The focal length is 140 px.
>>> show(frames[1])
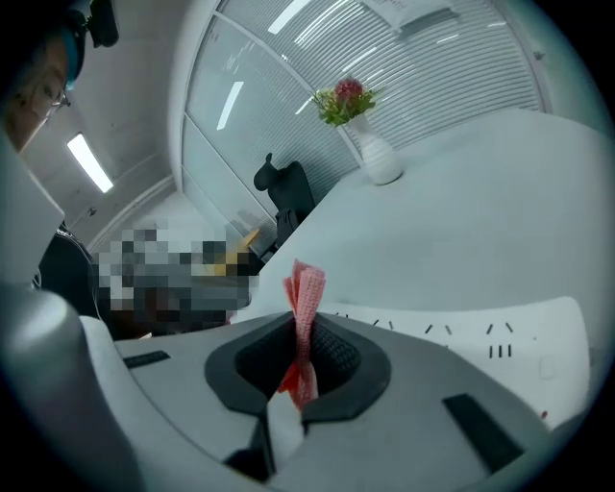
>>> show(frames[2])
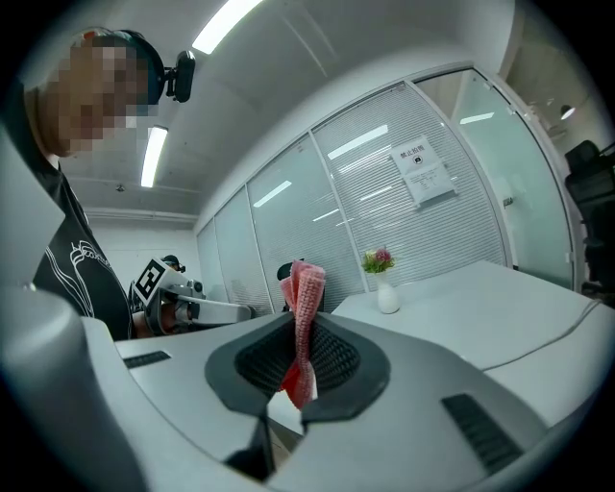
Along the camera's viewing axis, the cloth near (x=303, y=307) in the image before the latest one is 0.092 m out.
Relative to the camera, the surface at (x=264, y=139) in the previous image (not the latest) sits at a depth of 0.974 m.
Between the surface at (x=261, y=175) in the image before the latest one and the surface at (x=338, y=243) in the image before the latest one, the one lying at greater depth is the surface at (x=261, y=175) in the image before the latest one.
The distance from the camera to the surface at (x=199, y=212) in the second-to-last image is 3.040 m.
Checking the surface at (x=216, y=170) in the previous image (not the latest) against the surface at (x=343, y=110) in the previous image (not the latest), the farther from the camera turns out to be the surface at (x=216, y=170) in the previous image (not the latest).
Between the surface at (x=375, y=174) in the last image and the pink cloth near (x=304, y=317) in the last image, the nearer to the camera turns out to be the pink cloth near (x=304, y=317) in the last image.
